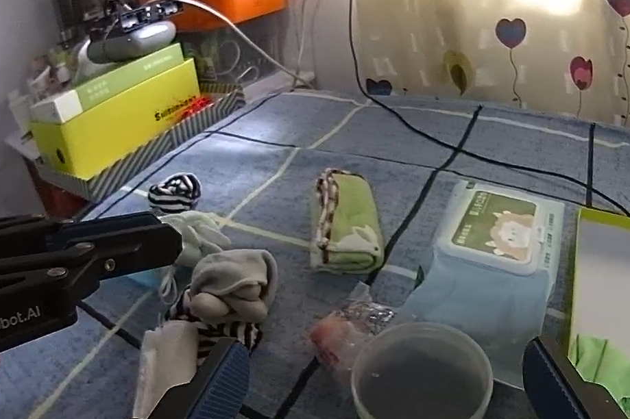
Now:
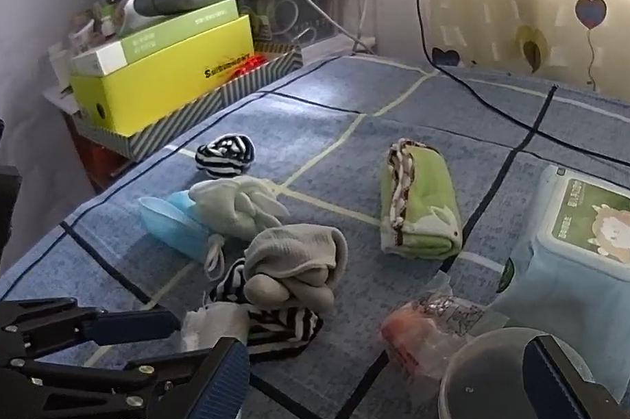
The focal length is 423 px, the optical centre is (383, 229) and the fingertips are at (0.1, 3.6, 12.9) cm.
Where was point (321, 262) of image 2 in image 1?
[253, 279]
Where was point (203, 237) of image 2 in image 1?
[157, 268]
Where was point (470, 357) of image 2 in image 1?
[379, 349]
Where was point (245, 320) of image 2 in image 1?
[195, 335]
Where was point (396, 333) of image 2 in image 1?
[322, 337]
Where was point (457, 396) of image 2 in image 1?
[366, 381]
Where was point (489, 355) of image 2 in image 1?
[395, 346]
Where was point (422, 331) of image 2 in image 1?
[342, 332]
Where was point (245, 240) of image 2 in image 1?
[192, 267]
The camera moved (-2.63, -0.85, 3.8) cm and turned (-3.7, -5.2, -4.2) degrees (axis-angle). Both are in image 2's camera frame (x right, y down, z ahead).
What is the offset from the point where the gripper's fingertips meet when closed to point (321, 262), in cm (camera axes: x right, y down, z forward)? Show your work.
Same point in image 1: (253, 279)
Lens distortion: too large to triangulate
Depth by eye: about 22.5 cm
Right of the camera = (x - centre x) * depth / focal length = (321 - 383) * 22.5 / 423 = -3.3 cm
Down from the camera = (y - centre y) * depth / focal length = (262 - 229) * 22.5 / 423 = 1.8 cm
Offset = (right, down, depth) - fingertips = (-3.3, 1.8, 22.5) - (0.1, 3.6, 12.9) = (-3.4, -1.8, 9.6) cm
Between the fingers? no
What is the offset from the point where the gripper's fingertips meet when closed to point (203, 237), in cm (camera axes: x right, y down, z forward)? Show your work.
Same point in image 1: (157, 268)
Lens distortion: too large to triangulate
Depth by eye: about 30.0 cm
Right of the camera: about -13.7 cm
Down from the camera: about 0.6 cm
Offset = (right, down, depth) - fingertips = (-13.7, 0.6, 30.0) - (0.1, 3.6, 12.9) = (-13.8, -3.0, 17.1) cm
Between the fingers? no
